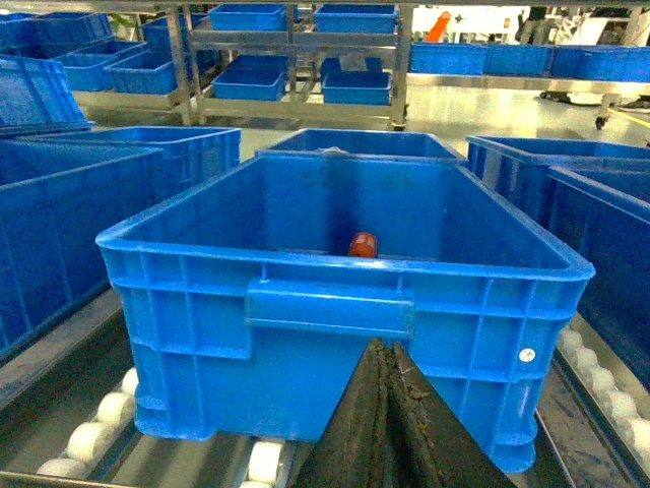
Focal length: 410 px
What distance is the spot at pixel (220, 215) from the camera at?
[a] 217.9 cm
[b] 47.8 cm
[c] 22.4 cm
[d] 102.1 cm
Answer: b
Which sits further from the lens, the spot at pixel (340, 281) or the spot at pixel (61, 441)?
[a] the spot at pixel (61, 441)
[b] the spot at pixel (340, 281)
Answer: a
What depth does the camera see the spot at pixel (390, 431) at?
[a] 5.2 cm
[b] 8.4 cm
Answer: b
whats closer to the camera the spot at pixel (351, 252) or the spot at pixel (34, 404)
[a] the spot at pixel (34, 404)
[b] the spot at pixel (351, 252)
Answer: a
